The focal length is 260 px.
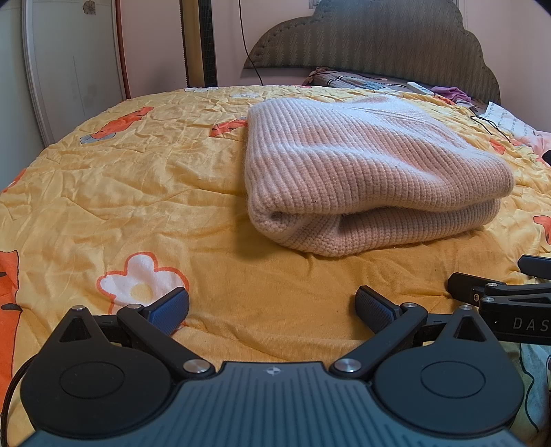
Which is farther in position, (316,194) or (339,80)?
(339,80)

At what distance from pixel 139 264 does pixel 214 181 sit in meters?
0.105

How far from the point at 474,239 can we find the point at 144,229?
10.26 inches

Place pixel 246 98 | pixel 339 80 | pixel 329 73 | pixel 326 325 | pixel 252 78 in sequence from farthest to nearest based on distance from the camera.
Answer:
1. pixel 252 78
2. pixel 329 73
3. pixel 339 80
4. pixel 246 98
5. pixel 326 325

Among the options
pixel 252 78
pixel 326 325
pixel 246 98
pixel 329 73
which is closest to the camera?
pixel 326 325

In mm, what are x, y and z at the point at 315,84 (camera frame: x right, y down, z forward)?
(211, -714, 1121)

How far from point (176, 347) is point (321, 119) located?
0.566 feet

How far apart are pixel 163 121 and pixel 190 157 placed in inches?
7.55

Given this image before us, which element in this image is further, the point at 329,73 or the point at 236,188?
the point at 329,73

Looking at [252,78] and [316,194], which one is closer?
[316,194]

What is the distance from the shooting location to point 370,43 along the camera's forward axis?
1.104 m

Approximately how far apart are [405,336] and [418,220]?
0.111m

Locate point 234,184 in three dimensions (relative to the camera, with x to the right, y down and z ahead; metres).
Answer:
(-0.033, -0.039, 0.220)

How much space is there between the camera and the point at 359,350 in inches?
2.59

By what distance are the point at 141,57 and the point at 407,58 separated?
1558 mm

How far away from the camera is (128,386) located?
0.047 meters

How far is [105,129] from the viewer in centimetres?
39.0

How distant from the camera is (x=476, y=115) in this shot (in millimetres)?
780

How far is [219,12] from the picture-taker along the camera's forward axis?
965 millimetres

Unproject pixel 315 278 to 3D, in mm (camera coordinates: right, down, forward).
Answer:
(25, 29, 148)

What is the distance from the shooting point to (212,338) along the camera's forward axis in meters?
0.119

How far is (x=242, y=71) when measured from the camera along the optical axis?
119.9 cm

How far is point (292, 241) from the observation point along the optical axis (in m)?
0.158
